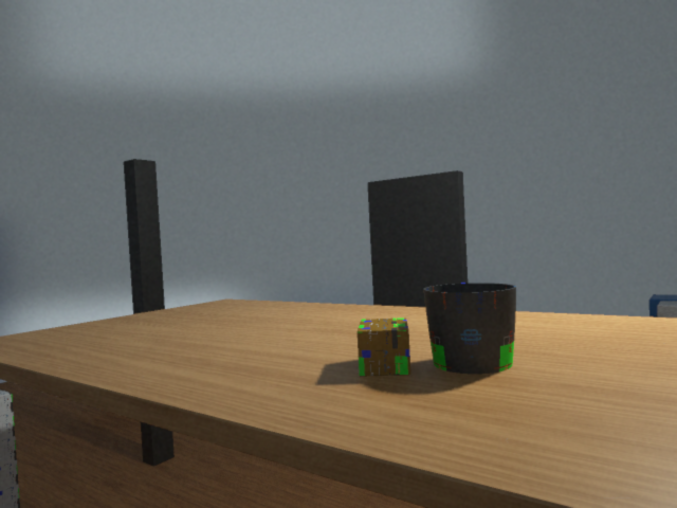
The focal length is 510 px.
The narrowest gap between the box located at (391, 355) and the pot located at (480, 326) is 27 mm.
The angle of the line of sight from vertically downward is 88 degrees.
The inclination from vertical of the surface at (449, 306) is 4 degrees.
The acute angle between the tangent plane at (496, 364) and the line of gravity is 6 degrees.
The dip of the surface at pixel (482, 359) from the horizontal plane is 84 degrees.
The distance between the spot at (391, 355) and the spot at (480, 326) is 119 mm.
